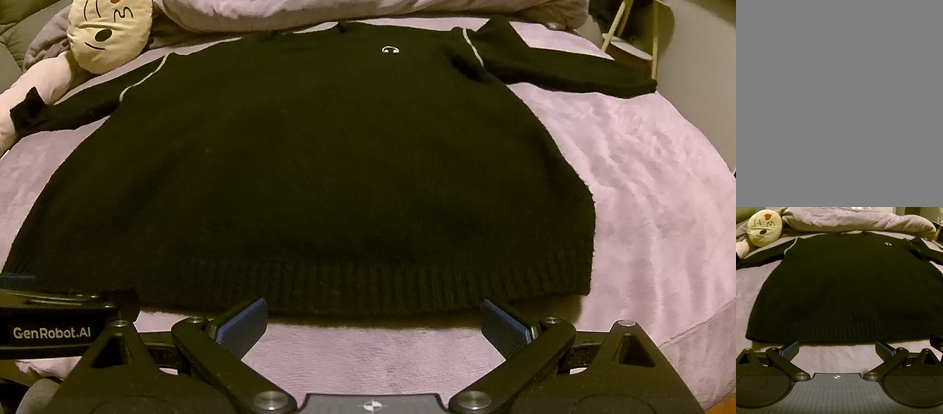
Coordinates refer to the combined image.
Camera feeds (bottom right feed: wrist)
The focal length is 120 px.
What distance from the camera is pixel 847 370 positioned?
176mm

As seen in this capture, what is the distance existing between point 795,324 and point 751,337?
3.85 inches

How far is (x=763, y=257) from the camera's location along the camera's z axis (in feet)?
1.36

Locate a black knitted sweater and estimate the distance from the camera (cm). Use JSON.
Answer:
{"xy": [844, 286], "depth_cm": 26.5}

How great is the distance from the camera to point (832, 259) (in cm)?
34.7

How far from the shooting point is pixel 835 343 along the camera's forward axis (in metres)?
0.21

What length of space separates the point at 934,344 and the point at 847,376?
14.5 centimetres

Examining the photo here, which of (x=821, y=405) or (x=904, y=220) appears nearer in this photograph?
(x=821, y=405)

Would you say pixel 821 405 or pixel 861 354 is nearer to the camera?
pixel 821 405

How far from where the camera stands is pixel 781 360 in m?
0.07

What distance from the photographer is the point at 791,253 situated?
39.0cm

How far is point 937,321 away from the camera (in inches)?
8.03

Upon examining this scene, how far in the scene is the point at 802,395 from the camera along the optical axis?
0.04 meters

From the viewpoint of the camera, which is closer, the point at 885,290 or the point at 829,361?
the point at 829,361

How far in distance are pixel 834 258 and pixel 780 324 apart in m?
0.26

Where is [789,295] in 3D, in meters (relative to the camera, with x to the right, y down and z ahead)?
(-0.113, -0.035, 0.251)

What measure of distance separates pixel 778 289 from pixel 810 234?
0.55 m

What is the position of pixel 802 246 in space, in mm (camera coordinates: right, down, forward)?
(-158, -274, 436)
